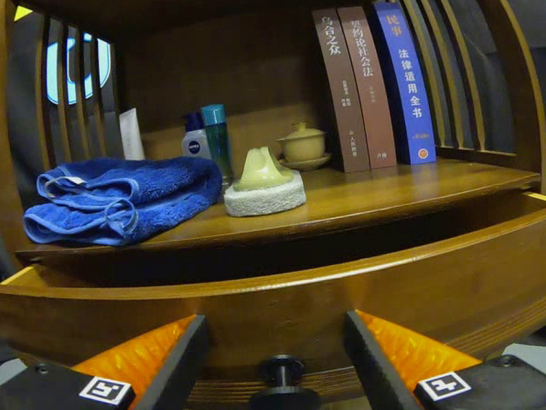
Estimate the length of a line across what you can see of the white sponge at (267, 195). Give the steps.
Real span ≈ 7.0 cm
Opposite edges: (225, 206), (303, 187)
Apparent span = sqrt((303 - 225)^2 + (206 - 187)^2) = 80 px
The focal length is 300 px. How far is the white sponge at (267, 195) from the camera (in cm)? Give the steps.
Depth = focal length * real span / apparent span = 300 * 7.0 / 80 = 26.2 cm
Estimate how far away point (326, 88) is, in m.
0.39
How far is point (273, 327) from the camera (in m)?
0.13
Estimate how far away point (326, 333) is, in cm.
13.5
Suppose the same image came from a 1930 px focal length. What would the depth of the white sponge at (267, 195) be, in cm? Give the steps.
Depth = focal length * real span / apparent span = 1930 * 7.0 / 80 = 168.9 cm
